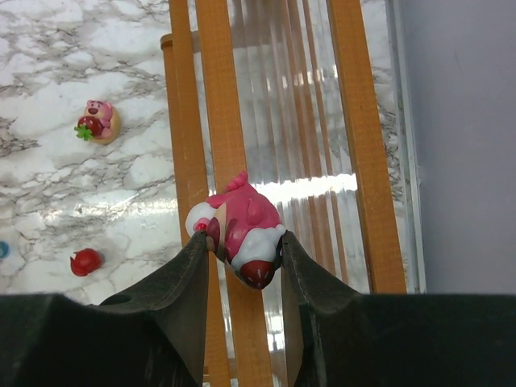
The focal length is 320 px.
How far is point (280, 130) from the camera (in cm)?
48.5
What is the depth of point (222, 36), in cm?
19.5
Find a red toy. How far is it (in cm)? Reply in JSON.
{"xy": [89, 260], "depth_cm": 42.2}
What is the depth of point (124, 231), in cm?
47.2
